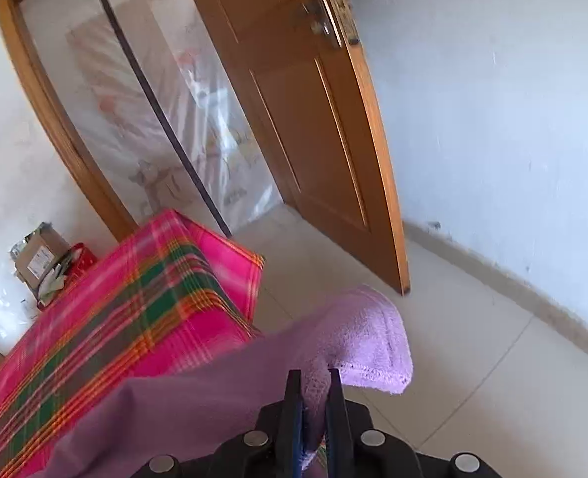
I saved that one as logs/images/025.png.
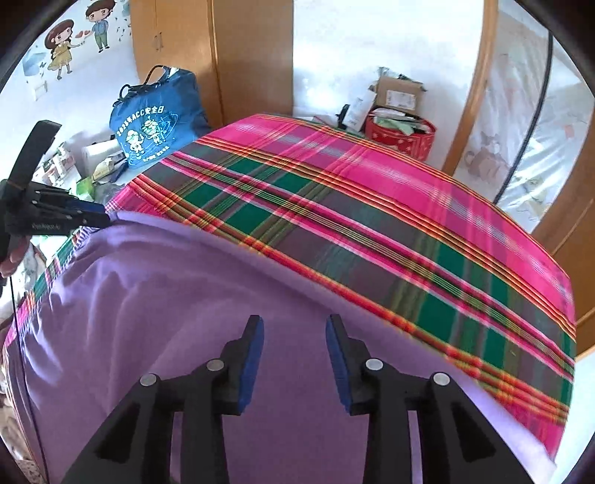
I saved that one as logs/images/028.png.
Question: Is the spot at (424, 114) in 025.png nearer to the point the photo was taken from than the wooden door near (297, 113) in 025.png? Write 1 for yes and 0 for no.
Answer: 1

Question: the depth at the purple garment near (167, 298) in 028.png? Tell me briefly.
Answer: 6.4 inches.

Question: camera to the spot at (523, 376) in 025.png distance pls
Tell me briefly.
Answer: Looks like 24.0 inches.

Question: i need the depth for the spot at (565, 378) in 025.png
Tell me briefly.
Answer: Roughly 21.1 inches from the viewpoint.

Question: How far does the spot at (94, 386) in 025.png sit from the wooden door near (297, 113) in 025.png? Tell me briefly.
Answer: Close to 37.9 inches.

